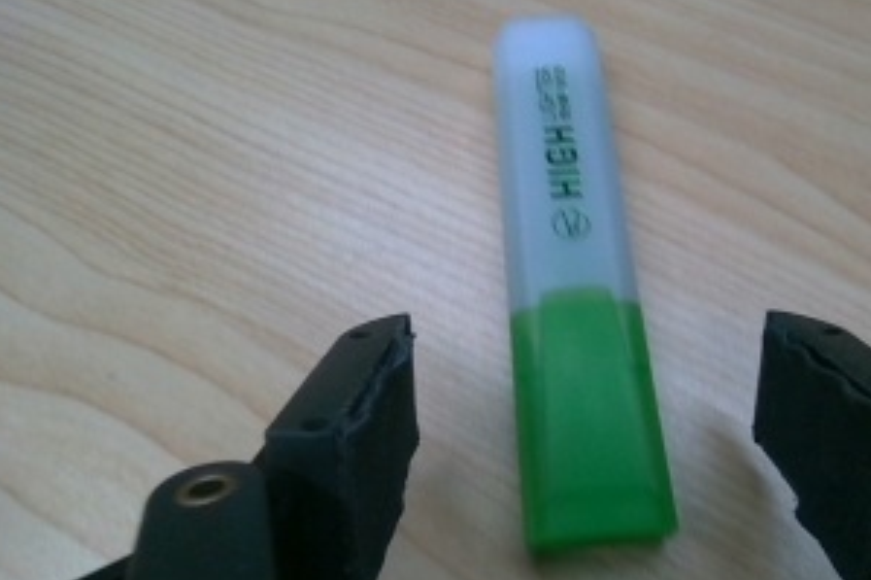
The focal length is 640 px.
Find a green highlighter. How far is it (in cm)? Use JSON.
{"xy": [595, 476], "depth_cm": 9.9}
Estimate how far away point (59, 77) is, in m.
0.164
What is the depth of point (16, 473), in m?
0.115
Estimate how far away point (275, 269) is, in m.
0.134
